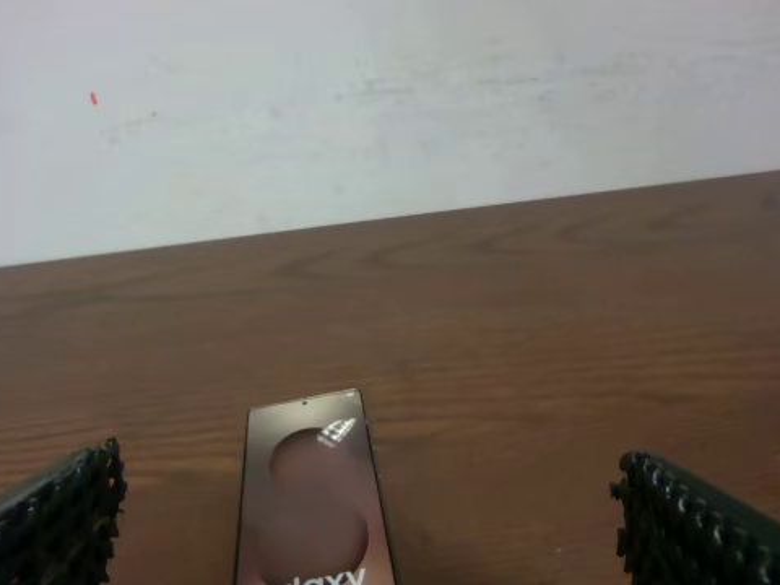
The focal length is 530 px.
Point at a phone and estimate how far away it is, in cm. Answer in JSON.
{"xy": [311, 520], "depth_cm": 28.1}
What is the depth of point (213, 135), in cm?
55.1
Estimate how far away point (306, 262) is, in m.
0.542
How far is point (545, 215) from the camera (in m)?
0.603
